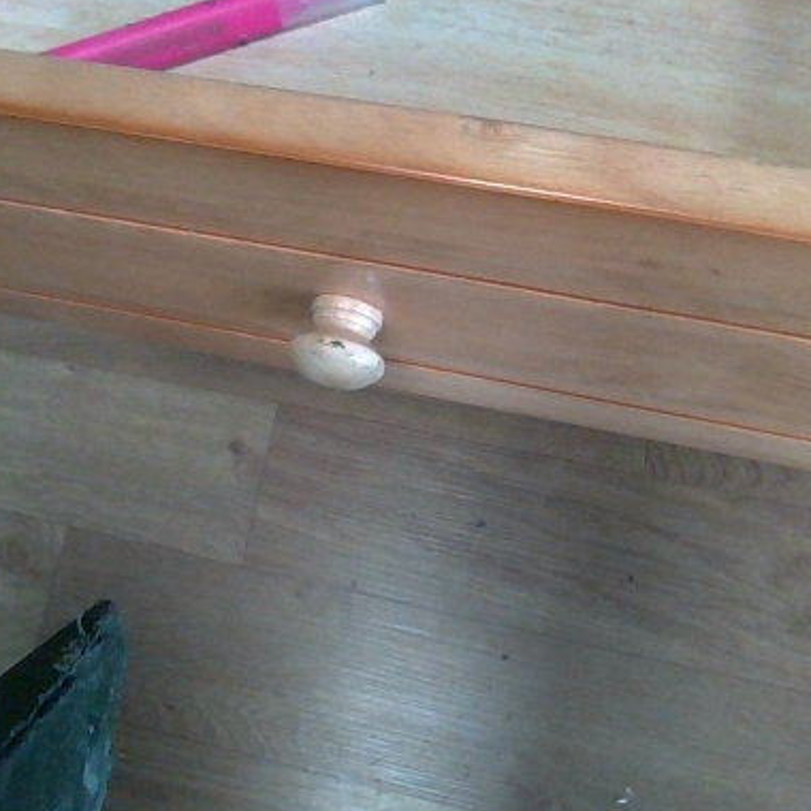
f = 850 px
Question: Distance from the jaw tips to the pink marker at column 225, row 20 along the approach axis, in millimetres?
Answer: 228 mm or so.

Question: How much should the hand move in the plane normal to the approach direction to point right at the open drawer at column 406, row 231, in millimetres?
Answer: Move the gripper 4 mm to the left and 21 mm up.

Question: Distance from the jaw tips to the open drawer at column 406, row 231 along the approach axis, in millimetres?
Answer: 88 mm or so.

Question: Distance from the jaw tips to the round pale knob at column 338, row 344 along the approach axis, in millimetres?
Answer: 110 mm or so.

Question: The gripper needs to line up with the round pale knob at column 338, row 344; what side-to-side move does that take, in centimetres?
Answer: Should be 2.0 cm to the left.

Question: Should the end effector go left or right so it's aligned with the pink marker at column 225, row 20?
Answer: I'm going with left.

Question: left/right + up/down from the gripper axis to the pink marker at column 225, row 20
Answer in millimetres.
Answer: The sideways and vertical offset from the gripper's axis to the pink marker at column 225, row 20 is 61 mm to the left and 49 mm up.

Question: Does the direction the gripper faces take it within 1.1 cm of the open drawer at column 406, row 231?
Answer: no

